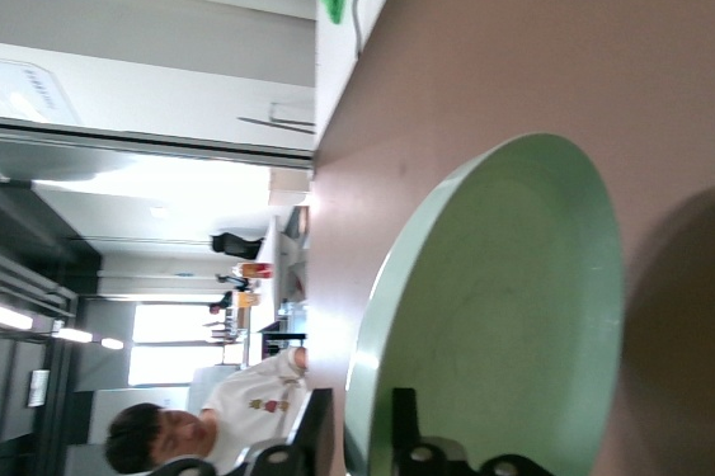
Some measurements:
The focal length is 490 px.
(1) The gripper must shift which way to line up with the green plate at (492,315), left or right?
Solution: It's right for the green plate at (492,315).
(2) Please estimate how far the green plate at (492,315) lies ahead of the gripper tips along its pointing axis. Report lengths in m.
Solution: Estimated 0.049 metres.
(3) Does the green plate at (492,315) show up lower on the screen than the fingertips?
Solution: No.
